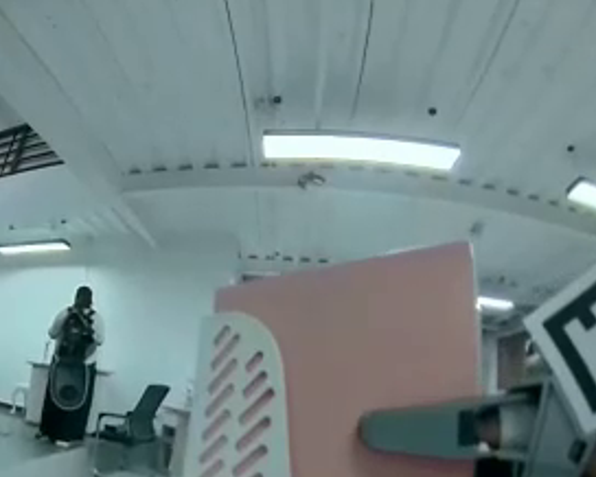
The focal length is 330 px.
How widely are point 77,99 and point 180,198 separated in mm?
1427

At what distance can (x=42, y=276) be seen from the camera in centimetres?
338.7

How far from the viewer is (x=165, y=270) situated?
3.647 m

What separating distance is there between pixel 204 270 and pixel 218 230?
1.641 feet

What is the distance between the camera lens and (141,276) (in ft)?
11.705

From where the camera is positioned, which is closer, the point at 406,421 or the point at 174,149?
the point at 406,421

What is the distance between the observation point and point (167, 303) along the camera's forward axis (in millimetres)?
3476

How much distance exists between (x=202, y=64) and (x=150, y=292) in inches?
97.66

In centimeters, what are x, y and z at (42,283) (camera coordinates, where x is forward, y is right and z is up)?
(335.1, -313.0, -36.3)

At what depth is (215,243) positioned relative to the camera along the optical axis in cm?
389.4

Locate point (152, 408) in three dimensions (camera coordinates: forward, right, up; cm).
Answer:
(241.3, -120.8, -144.6)

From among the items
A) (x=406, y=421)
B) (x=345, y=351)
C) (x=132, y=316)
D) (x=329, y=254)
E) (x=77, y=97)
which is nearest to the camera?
(x=406, y=421)

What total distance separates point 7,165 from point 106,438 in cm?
343.4

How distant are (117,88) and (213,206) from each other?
63.17 inches

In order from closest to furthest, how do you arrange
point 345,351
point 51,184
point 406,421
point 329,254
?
point 406,421 < point 345,351 < point 51,184 < point 329,254

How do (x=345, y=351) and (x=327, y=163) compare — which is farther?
(x=327, y=163)

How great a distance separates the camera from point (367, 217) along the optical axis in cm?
367.9

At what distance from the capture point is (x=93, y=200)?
10.166 feet

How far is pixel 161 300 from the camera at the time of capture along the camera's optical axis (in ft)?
11.391

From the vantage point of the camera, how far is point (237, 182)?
9.273ft

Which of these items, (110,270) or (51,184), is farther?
(110,270)

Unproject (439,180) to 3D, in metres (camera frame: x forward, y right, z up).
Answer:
(3.021, 1.179, 0.514)

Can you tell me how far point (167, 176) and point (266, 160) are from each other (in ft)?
2.753
